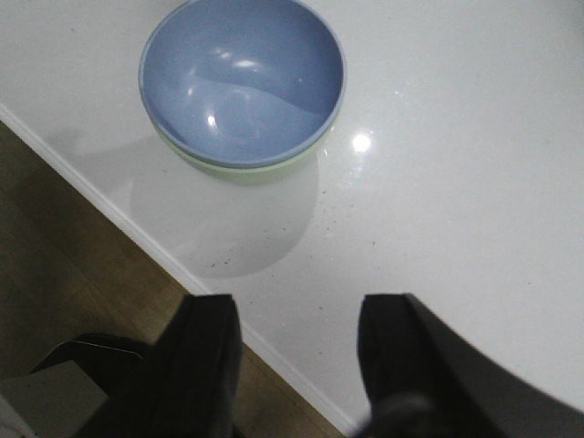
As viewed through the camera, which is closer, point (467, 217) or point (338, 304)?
point (338, 304)

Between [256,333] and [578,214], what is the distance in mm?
253

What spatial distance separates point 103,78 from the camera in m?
0.38

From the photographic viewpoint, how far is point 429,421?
0.251ft

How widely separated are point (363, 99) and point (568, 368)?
0.24 m

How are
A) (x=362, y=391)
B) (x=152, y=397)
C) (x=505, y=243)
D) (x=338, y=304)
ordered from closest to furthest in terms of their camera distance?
1. (x=152, y=397)
2. (x=362, y=391)
3. (x=338, y=304)
4. (x=505, y=243)

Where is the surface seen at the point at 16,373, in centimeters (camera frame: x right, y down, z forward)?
(-58.2, 35.3, 96.8)

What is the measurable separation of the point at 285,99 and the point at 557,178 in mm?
220

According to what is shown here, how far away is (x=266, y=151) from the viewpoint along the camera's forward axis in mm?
337

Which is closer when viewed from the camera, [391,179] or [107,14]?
[391,179]

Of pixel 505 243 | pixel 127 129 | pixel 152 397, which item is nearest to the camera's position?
pixel 152 397

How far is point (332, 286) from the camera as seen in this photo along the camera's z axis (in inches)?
12.33

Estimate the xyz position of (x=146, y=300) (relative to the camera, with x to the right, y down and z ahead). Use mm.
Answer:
(-327, 211, 1034)

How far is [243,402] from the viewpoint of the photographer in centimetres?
94.0

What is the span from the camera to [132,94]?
37.4cm

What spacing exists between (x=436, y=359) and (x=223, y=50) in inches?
12.17

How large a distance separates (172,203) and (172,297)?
0.76 meters

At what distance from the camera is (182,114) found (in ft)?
1.07

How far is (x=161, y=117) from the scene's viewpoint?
298 mm

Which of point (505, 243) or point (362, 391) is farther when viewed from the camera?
point (505, 243)

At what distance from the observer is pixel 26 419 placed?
0.60 m

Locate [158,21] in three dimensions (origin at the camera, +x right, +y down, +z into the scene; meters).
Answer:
(-0.117, -0.168, 0.406)

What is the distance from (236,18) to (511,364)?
30.4 cm
